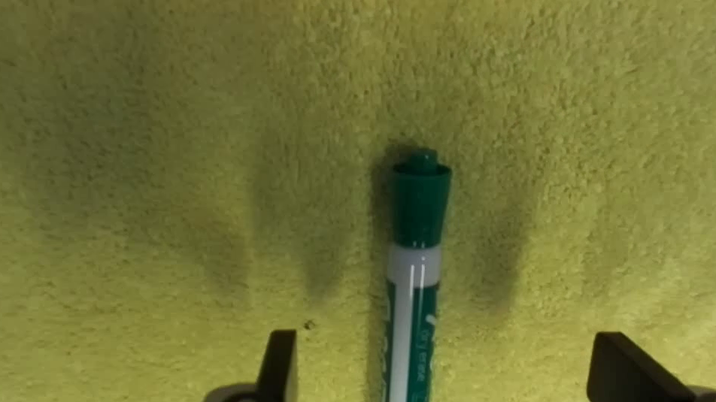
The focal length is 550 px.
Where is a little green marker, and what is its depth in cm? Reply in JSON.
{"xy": [420, 175], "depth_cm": 16.2}
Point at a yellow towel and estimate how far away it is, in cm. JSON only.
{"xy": [126, 151], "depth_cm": 16.6}
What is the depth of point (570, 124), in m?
0.167
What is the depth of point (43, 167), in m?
0.167
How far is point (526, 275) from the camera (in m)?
0.188
